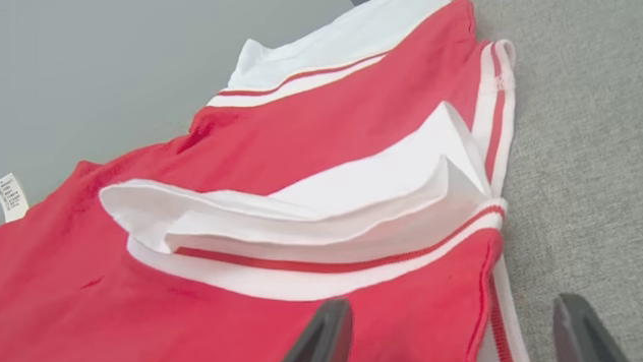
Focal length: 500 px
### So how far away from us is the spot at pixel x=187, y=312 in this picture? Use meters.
Approximately 0.19 m.

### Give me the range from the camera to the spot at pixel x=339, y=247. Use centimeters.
Approximately 15 cm.

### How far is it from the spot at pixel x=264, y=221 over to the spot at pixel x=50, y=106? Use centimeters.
Approximately 68 cm.

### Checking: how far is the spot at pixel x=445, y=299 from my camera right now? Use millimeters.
Approximately 118 mm.

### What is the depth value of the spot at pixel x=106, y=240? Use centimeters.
Approximately 29 cm.

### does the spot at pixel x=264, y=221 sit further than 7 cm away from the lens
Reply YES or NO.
YES.

